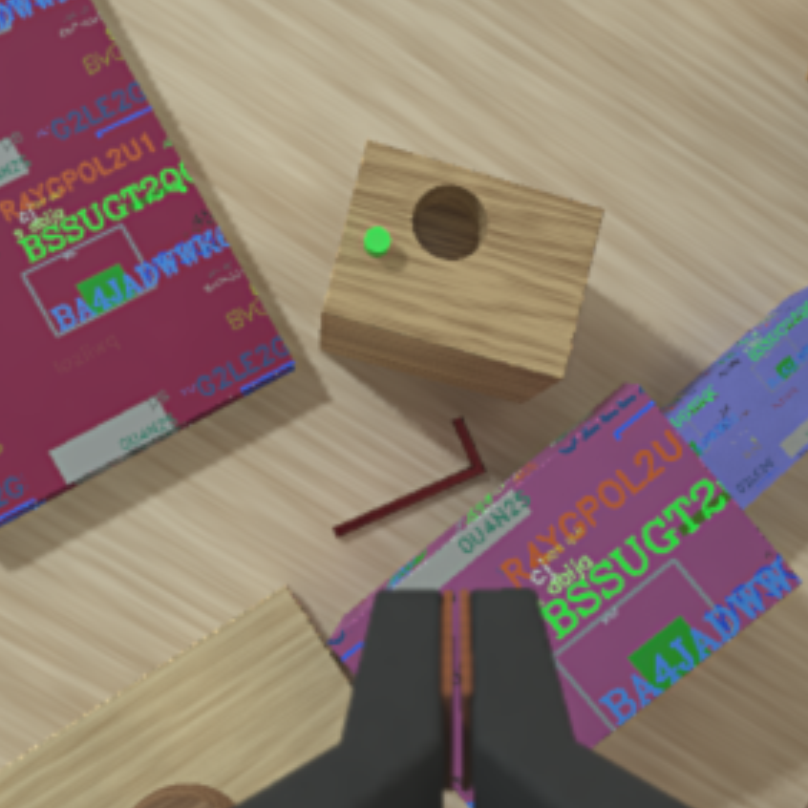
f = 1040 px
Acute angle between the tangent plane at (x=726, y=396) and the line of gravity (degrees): 90
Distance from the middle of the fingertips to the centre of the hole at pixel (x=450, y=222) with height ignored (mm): 117
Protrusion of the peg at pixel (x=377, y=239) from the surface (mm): 6
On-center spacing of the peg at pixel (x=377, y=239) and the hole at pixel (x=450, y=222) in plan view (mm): 25
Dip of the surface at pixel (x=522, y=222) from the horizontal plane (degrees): 0
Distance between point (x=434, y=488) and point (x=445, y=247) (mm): 92
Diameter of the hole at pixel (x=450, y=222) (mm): 25
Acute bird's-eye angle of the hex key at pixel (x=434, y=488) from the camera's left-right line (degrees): 24
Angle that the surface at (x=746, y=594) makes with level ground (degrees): 14
